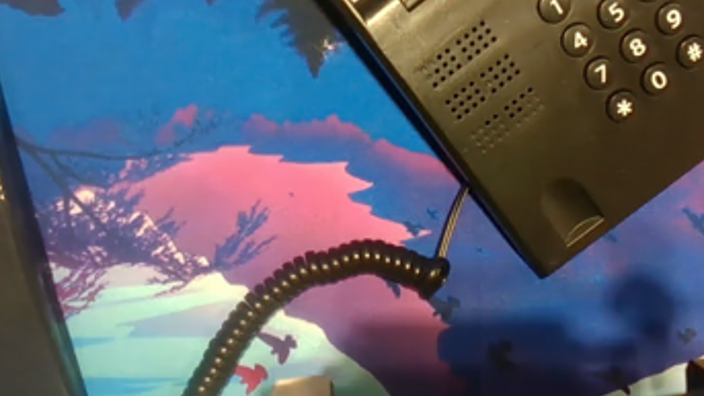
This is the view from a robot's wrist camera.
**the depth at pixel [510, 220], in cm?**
40.2 cm

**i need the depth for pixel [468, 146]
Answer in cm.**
39.0 cm

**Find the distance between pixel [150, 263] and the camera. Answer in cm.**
42.9 cm

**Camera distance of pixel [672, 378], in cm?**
43.3 cm

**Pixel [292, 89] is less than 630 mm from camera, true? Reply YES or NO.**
YES

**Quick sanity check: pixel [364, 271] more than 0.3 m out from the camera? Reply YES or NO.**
YES

